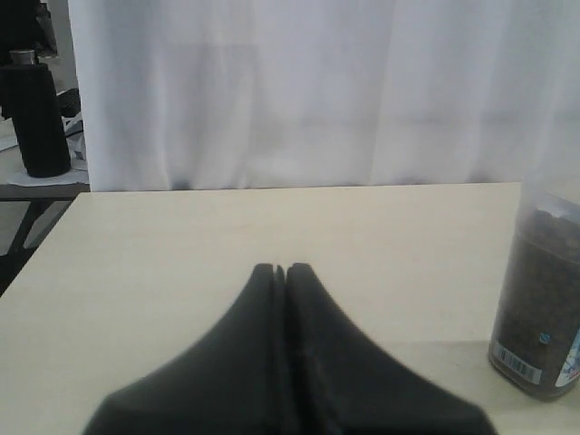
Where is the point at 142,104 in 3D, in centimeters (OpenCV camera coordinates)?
(-20.1, -12.8, 61.8)

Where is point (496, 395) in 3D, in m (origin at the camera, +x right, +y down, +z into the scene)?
(0.161, 0.154, 0.350)

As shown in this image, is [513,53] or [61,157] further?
[61,157]

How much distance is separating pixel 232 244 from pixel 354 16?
33.7cm

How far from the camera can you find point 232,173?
679mm

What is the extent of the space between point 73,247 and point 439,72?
1.761ft

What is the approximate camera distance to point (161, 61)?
23.35 inches

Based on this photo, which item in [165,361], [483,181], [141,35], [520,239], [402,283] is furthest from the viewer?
[483,181]

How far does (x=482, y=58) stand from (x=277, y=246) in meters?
0.394

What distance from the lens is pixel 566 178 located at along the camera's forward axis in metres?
0.330

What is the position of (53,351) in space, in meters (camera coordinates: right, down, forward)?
(-0.201, 0.132, 0.386)

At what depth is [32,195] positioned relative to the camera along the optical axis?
73.9 centimetres

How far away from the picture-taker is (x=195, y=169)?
0.671 m

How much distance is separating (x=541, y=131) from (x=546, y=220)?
18.61 inches

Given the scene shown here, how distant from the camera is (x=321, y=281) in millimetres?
483

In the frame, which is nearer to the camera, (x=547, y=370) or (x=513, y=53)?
(x=547, y=370)

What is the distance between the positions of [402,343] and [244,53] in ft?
1.347

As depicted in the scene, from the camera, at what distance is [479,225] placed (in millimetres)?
602

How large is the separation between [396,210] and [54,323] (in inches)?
17.34

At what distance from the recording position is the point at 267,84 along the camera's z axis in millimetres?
620

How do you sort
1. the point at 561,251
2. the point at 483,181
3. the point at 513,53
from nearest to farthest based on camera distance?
1. the point at 561,251
2. the point at 513,53
3. the point at 483,181

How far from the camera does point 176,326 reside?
1.362 feet
